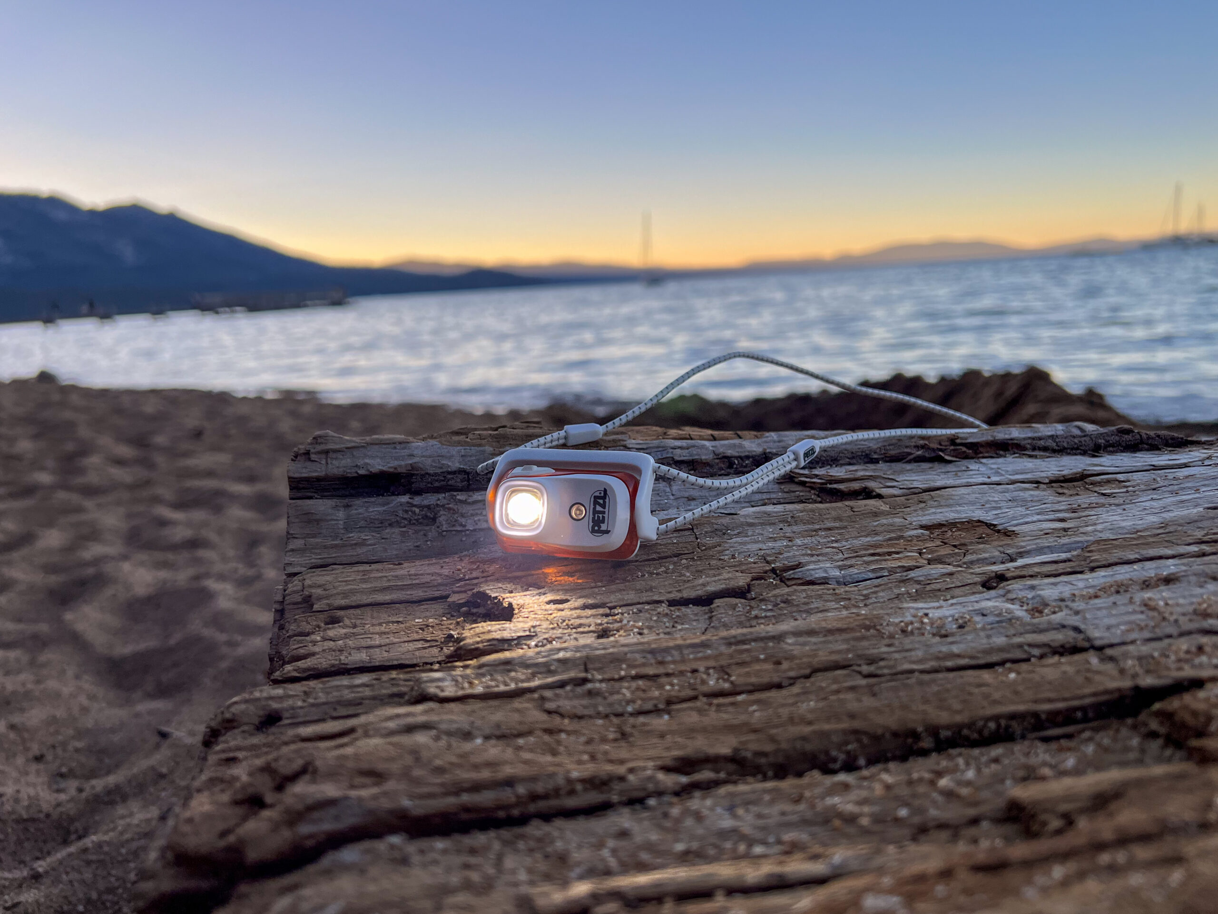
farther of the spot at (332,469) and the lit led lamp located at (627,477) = spot at (332,469)
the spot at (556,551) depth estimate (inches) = 10.7
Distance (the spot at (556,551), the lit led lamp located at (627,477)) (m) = 0.033
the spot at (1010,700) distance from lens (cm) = 19.5
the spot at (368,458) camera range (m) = 0.330
